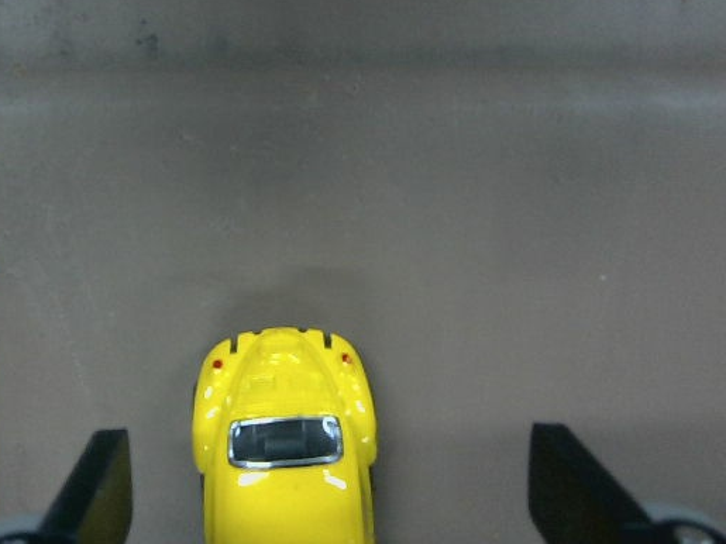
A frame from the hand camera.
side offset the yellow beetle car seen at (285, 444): 1.0 cm left.
